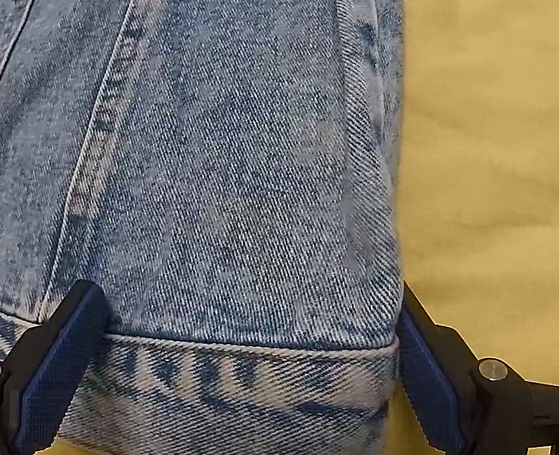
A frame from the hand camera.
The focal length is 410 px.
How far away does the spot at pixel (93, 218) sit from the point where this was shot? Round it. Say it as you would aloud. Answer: twelve centimetres
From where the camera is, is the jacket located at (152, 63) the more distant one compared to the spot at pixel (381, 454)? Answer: yes
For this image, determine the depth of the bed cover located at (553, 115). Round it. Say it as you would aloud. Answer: twelve centimetres
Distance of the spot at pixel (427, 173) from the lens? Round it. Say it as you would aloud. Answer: twelve centimetres
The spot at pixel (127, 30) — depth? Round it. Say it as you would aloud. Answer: fourteen centimetres
